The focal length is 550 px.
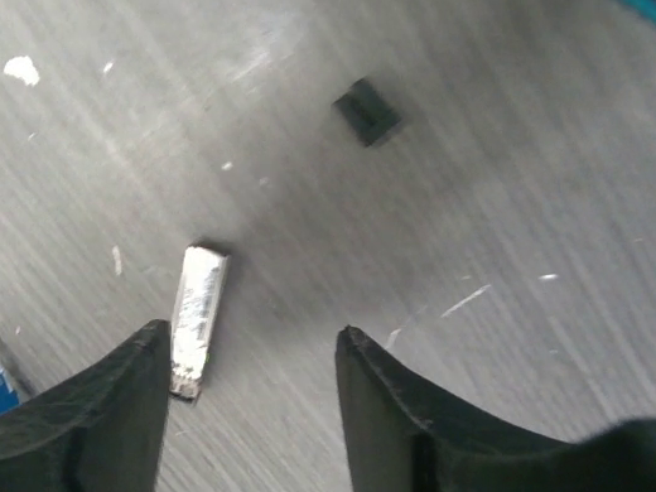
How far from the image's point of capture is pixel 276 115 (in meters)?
0.159

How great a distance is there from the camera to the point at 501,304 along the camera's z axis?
0.582ft

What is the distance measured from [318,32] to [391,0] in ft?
0.067

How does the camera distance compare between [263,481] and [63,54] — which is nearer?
[63,54]

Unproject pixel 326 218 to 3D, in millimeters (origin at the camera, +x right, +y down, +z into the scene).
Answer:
(-1, -8, 169)

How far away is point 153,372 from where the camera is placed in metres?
0.114

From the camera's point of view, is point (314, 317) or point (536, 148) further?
point (314, 317)

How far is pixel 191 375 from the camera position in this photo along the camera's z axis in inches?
7.08

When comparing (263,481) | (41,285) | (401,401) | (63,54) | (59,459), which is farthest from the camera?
(263,481)

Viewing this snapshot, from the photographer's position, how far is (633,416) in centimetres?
19.7

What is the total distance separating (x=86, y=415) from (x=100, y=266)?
109 mm

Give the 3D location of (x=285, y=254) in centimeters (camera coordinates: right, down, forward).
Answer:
(-1.4, 0.3, 17.4)

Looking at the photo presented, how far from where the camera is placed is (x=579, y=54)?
152mm

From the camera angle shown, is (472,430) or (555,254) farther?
(555,254)

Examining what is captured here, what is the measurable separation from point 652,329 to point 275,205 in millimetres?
123

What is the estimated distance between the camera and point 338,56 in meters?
0.153

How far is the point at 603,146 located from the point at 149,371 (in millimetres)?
134

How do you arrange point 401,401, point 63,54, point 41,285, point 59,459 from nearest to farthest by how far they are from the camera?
1. point 59,459
2. point 401,401
3. point 63,54
4. point 41,285

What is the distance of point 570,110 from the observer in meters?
0.156

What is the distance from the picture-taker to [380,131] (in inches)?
6.13

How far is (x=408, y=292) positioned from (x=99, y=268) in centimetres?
10.3

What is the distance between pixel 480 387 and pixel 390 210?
70mm

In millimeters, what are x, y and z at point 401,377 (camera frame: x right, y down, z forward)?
(13, 25, 103)
